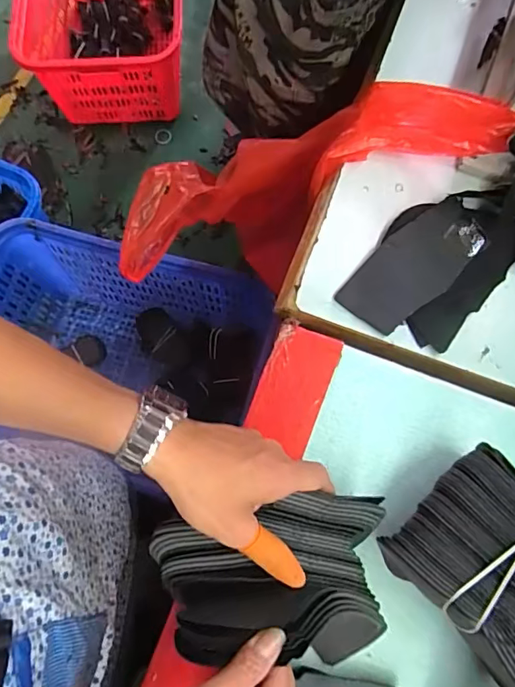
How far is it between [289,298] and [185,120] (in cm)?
114.2

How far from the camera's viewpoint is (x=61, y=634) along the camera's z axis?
36.0cm

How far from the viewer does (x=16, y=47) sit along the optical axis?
1.204 metres

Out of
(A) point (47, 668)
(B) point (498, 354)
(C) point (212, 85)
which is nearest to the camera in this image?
(A) point (47, 668)

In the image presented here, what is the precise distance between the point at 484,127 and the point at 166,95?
1081 mm

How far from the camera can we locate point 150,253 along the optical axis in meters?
0.815

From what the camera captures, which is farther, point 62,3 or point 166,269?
point 62,3

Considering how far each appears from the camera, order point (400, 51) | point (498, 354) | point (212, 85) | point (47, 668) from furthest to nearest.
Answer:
point (212, 85) → point (400, 51) → point (498, 354) → point (47, 668)

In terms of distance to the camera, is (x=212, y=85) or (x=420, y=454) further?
(x=212, y=85)

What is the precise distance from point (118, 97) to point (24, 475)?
1.224m

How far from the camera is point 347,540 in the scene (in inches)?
14.30

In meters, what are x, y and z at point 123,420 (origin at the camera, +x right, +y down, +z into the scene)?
(-0.082, 0.047, 0.304)

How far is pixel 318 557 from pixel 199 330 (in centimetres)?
95.7

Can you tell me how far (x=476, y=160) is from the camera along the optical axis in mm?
509

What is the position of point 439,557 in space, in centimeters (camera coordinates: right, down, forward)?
(12.9, 15.2, 35.1)

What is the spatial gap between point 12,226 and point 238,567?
0.926 metres

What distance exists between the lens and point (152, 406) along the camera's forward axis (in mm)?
307

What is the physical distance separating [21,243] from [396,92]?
0.852 m

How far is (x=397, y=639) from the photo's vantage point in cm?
40.9

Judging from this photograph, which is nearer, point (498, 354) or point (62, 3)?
point (498, 354)

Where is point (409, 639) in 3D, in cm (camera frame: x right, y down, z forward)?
(12.6, 24.4, 40.9)

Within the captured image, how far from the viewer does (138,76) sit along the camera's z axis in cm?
124.4

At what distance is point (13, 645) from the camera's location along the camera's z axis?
0.999ft
